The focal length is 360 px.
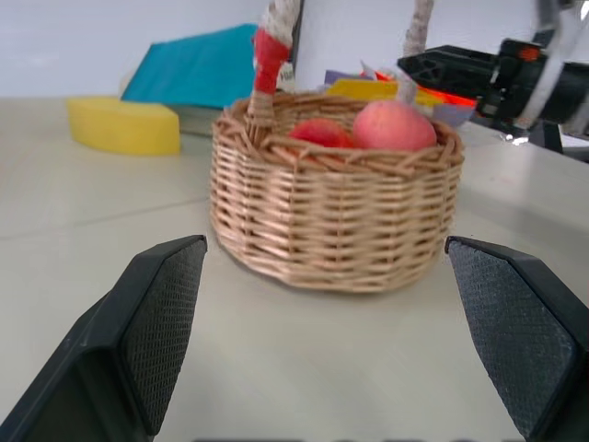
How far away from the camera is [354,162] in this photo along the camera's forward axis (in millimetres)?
216

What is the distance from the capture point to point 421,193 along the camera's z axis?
233 mm

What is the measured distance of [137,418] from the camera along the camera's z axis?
6.6 cm

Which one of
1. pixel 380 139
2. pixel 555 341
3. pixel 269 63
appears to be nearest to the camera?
pixel 555 341

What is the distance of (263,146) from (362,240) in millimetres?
87

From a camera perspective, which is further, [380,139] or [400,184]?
[380,139]

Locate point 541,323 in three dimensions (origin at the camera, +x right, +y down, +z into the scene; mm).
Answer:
(44, 18, 64)

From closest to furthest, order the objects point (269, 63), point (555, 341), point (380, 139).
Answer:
point (555, 341) < point (269, 63) < point (380, 139)

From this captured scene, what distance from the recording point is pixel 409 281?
0.890ft

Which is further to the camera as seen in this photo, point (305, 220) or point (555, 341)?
point (305, 220)

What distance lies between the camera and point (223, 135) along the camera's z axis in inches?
9.72

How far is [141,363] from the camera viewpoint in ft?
0.208

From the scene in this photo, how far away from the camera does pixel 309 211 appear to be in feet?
0.746

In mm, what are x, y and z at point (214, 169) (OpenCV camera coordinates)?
(-59, -39, 269)

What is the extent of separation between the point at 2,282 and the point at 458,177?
0.312 m

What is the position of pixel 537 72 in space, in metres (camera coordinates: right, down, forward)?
(0.185, -0.116, 0.275)

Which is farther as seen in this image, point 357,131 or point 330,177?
point 357,131

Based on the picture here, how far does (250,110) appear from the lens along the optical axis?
0.719 feet

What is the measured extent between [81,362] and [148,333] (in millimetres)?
13

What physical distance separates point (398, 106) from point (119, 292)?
288 mm

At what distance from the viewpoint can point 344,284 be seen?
0.825 ft

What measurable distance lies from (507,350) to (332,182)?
6.03 inches

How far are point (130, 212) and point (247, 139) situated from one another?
16.1cm
